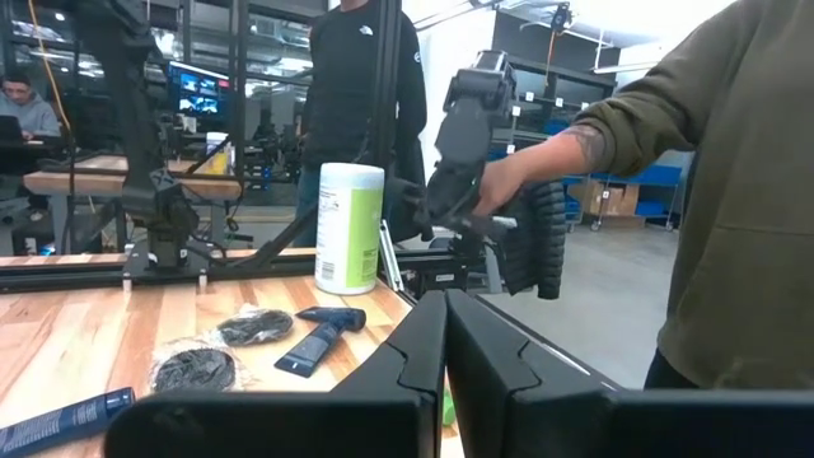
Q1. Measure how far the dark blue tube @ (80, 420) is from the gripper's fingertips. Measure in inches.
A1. 15.8 in.

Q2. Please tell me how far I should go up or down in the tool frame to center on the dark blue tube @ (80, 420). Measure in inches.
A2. 8.4 in down.

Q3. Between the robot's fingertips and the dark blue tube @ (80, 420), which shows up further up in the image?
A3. The robot's fingertips.

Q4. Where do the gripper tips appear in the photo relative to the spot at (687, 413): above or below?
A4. Above.

